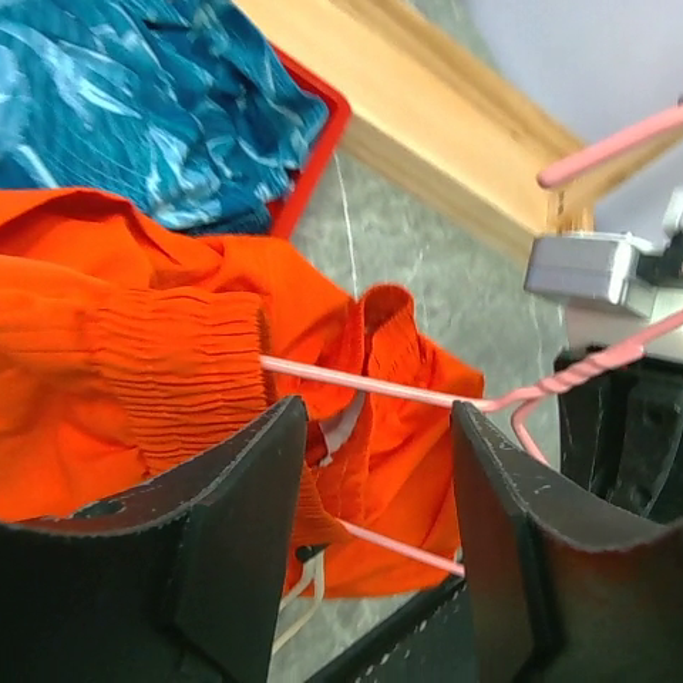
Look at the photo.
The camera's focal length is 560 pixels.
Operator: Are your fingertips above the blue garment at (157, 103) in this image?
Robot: No.
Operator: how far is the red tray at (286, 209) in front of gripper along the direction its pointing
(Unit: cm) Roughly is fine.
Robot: ~24 centimetres.
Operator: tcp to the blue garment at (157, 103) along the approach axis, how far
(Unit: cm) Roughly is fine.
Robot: ~25 centimetres.
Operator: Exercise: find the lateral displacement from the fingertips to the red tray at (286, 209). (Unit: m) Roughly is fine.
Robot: Left: 0.08 metres.
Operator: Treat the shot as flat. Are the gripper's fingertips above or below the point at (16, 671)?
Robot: Above.
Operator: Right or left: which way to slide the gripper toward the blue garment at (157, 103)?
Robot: Left.
